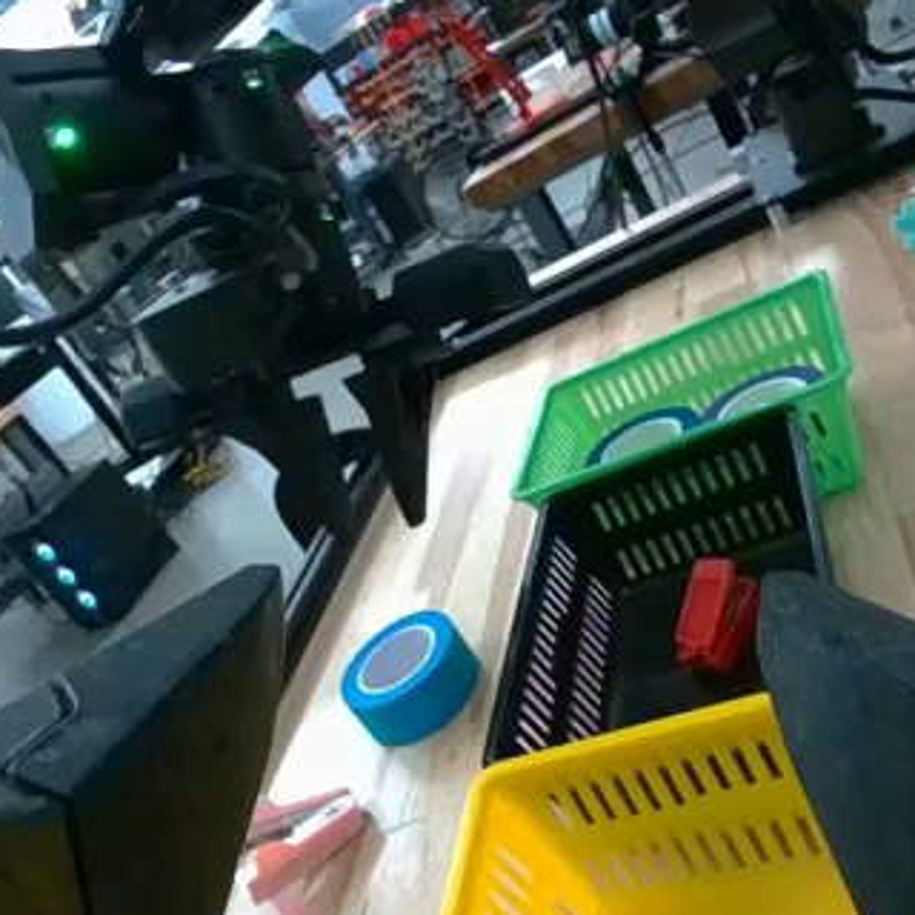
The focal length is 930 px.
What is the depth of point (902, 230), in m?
0.552
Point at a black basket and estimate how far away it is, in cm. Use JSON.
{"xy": [710, 501], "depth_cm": 38.4}
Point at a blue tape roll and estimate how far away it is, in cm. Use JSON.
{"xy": [413, 673], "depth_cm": 40.9}
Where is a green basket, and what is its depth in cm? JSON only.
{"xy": [773, 333], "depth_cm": 45.4}
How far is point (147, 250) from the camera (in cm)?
34.9
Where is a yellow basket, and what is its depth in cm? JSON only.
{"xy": [641, 862], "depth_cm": 27.3}
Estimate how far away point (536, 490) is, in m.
0.409
